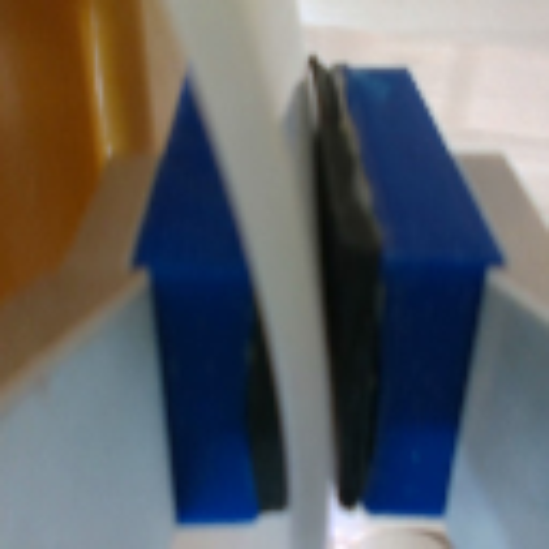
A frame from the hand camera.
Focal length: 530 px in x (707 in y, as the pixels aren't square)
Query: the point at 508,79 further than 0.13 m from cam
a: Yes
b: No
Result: a
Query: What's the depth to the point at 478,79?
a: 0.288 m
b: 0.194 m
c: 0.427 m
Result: a
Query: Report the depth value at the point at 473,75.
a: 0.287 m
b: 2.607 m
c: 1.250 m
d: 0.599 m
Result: a
